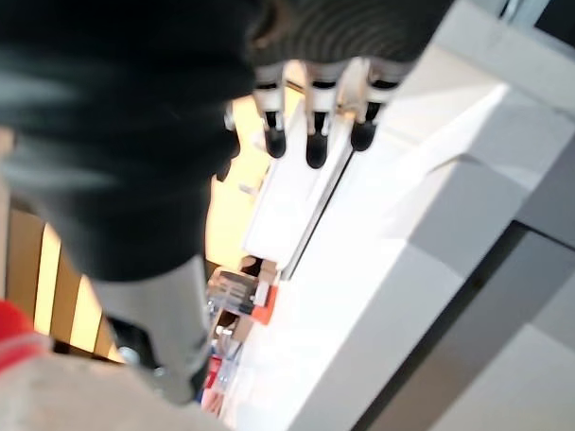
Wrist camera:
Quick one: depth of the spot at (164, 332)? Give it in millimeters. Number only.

77

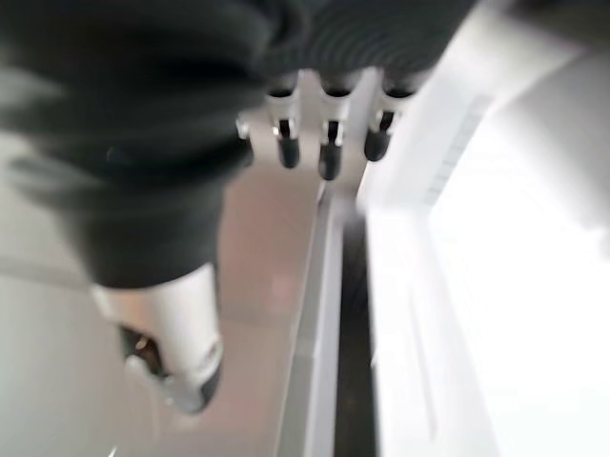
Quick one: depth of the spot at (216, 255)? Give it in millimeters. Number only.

76

